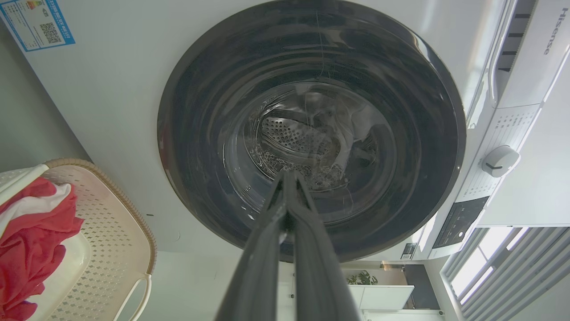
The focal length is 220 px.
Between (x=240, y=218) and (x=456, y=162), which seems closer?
(x=456, y=162)

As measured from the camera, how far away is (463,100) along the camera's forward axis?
0.301m

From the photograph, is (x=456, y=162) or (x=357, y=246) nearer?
(x=456, y=162)

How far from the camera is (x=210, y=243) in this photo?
563mm

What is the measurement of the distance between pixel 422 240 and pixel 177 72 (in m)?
0.562

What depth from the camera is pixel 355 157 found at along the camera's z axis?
408mm

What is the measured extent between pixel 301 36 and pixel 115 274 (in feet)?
1.836

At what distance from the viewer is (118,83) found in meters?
0.335

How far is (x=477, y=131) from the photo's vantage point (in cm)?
32.5

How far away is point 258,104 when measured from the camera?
35.3cm

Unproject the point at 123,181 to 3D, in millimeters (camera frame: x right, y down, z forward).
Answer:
(-355, 26, 461)

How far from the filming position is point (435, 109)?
0.911ft

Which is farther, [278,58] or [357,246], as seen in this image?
[357,246]

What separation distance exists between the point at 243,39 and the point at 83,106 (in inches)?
12.82

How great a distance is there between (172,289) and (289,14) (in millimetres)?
907

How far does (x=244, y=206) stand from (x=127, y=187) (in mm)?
266

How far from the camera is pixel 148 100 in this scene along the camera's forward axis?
34.5cm

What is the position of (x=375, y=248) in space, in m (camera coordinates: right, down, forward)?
(0.181, 0.161, 0.439)

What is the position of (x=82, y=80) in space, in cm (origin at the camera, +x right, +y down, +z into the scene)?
(-33.5, -14.5, 33.8)

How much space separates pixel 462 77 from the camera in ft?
0.943

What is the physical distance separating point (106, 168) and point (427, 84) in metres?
0.591
